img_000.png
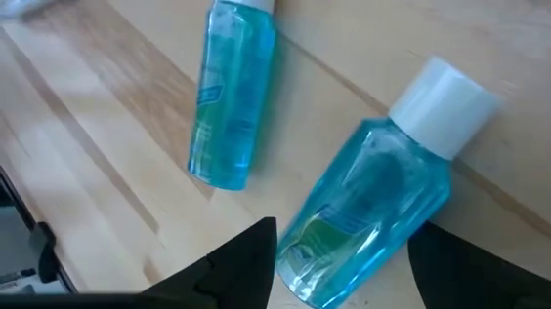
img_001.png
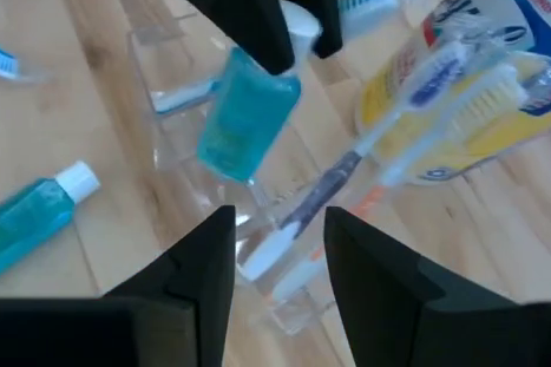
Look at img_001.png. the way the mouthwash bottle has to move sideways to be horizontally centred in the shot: right.
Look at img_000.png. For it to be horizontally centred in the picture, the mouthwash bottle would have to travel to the left.
